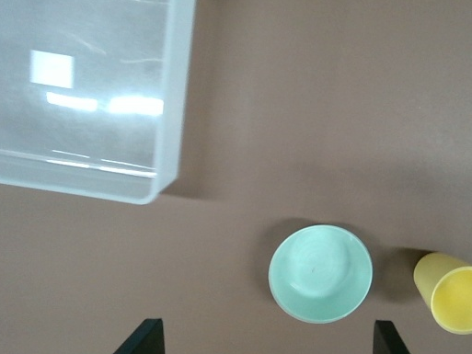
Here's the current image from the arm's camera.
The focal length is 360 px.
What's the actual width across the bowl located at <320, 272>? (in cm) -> About 12.4 centimeters
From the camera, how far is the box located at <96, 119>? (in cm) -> About 41.7 centimeters
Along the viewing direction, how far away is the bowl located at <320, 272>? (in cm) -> About 45.4 centimeters
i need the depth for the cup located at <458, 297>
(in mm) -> About 414 millimeters
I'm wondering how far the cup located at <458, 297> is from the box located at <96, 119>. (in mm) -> About 474 millimeters
